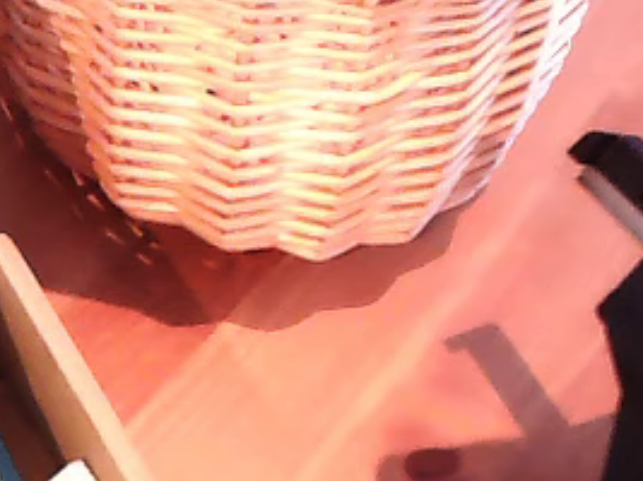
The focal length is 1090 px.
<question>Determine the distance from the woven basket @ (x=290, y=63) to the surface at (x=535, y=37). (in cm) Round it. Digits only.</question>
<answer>7</answer>
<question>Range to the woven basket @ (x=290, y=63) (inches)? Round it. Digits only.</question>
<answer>10</answer>
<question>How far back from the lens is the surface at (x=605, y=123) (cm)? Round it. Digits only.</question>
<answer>40</answer>
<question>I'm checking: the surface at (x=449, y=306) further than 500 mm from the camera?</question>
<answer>No.</answer>
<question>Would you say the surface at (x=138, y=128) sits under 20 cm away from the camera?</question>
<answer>No.</answer>
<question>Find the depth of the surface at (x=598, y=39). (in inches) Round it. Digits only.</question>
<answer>17</answer>
